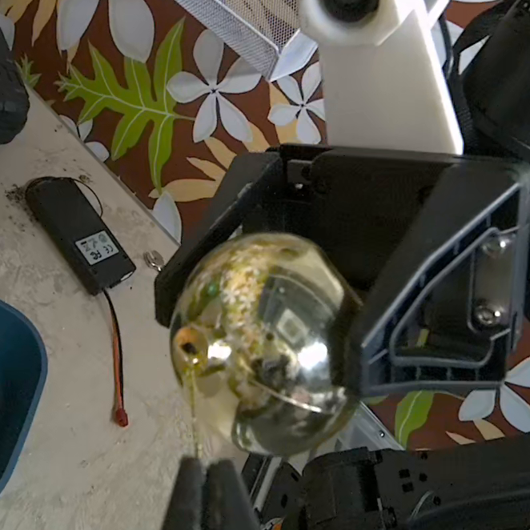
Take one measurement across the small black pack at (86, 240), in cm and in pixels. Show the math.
Actual size ≈ 15.2 cm
Endpoints: (40, 177), (118, 284)
Apparent size = √((118 − 40)² + (284 − 177)²) = 132 px
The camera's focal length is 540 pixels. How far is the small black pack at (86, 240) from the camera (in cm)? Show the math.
Distance = focal length × actual size ÷ apparent size = 540 × 15.2 ÷ 132 = 62.2 cm
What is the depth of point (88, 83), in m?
0.843
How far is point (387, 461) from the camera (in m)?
0.458
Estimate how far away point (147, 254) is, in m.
0.708
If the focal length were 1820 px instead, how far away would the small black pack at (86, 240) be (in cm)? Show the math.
Distance = focal length × actual size ÷ apparent size = 1820 × 15.2 ÷ 132 = 209.6 cm
